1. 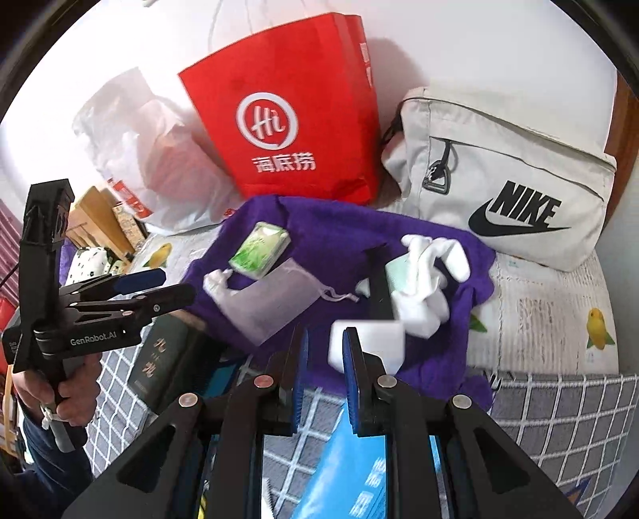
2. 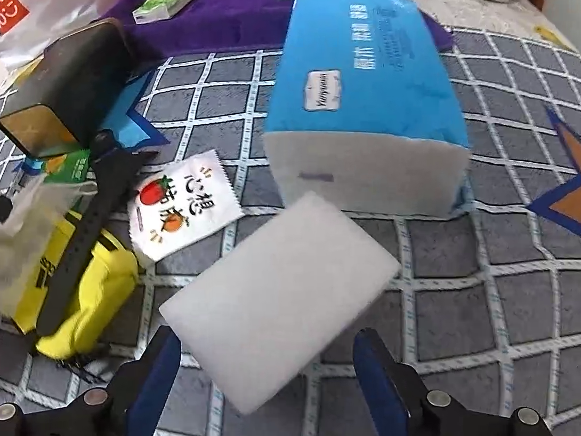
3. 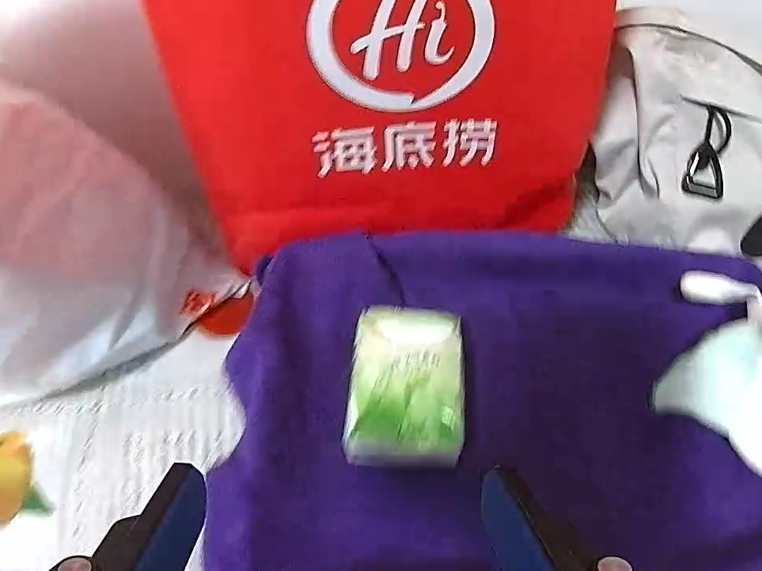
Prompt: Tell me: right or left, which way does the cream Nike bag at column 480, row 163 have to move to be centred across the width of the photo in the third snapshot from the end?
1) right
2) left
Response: 2

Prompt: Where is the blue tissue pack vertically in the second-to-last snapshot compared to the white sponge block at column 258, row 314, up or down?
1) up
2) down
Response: 1

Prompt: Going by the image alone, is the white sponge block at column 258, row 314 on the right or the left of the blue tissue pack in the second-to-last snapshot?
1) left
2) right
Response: 1

